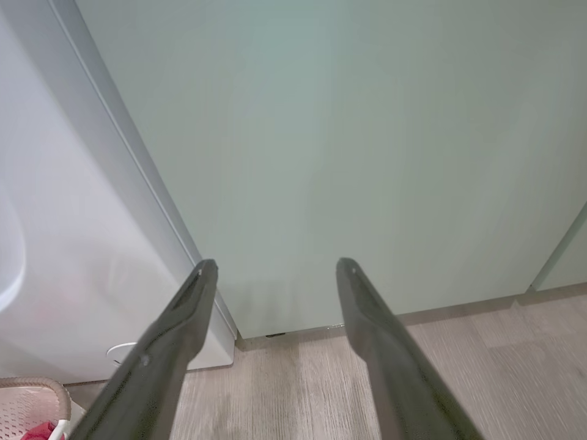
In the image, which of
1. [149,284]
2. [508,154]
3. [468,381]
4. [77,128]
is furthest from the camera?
[468,381]

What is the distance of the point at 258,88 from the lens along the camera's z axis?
21.1cm

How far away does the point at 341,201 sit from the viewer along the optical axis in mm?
286

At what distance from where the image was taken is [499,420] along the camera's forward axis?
1.292 feet

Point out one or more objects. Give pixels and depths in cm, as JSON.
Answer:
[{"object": "pale green cabinet", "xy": [372, 153], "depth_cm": 25.7}]

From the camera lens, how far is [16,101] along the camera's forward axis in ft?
0.590

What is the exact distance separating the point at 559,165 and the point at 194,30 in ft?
1.099

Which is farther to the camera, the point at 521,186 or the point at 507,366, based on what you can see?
the point at 507,366

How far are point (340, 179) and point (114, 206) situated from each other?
192mm

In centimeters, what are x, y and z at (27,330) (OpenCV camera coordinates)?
(-33.8, 14.0, 34.1)

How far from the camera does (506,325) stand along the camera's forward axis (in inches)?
19.64

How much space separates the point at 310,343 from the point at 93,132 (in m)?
0.449

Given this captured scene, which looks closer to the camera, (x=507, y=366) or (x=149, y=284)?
(x=149, y=284)

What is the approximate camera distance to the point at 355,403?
0.432 meters

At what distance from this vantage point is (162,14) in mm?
178

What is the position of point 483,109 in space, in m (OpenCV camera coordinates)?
(0.148, -0.086, 0.245)

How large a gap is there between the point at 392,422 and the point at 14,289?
15.88 inches

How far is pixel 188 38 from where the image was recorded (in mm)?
187
